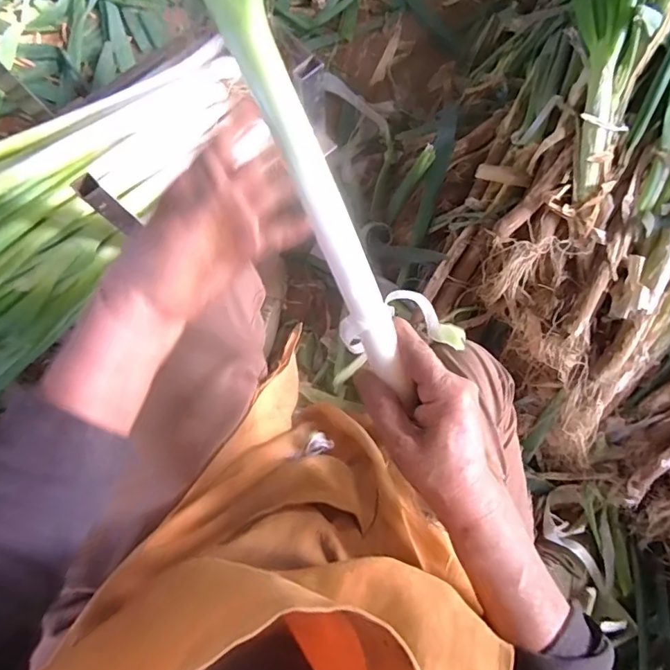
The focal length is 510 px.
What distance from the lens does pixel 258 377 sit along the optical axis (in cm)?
54.0

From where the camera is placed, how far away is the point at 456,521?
33.1 cm

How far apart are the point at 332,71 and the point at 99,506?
38.63 inches

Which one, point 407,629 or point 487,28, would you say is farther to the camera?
point 487,28

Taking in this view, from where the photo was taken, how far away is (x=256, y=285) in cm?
58.2

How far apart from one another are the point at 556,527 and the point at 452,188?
0.57m

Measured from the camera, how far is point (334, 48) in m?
1.05

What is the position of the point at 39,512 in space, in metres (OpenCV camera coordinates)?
(-0.171, 0.102, 0.322)

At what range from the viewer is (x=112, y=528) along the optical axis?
43.0 centimetres

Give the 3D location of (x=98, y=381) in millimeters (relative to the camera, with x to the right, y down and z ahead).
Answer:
(-145, 27, 331)

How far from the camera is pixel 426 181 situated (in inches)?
32.86

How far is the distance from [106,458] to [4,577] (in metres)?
0.08

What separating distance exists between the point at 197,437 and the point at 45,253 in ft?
1.19

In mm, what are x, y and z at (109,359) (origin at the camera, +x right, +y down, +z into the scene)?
(-140, 14, 333)

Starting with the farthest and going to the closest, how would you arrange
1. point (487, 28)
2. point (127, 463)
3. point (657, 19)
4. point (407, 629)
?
point (487, 28)
point (657, 19)
point (127, 463)
point (407, 629)

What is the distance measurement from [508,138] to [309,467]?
622 millimetres

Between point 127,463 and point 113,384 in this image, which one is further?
point 127,463

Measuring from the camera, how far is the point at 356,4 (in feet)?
3.52

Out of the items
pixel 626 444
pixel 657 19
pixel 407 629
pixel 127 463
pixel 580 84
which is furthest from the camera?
pixel 626 444

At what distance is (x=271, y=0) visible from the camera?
3.541 feet

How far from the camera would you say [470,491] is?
327mm

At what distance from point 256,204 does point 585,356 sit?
0.53 m
